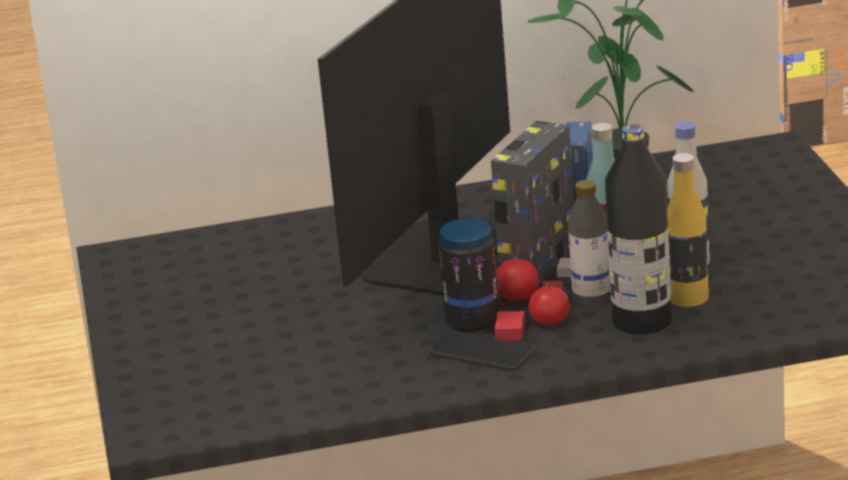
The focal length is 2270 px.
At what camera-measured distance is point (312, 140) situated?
3.897m

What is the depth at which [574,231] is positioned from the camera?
338.5 cm

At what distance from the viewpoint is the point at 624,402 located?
4246 millimetres

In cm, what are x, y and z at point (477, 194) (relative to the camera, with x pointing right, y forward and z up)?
(9.0, 381.8, 7.6)

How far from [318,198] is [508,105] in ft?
1.298

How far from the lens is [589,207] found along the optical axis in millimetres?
3370

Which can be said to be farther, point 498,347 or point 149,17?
point 149,17

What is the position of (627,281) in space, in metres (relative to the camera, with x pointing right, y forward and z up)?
(0.296, 3.302, -0.060)

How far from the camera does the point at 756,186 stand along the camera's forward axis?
3.754 m

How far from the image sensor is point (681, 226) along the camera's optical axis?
10.967ft

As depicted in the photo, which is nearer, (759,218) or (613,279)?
(613,279)

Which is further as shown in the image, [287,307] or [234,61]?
[234,61]

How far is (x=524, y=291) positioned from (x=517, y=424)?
83.4cm

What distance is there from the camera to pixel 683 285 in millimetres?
3386

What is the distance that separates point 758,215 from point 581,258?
404 mm

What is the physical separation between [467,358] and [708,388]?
1085 millimetres

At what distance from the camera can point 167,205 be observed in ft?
12.776
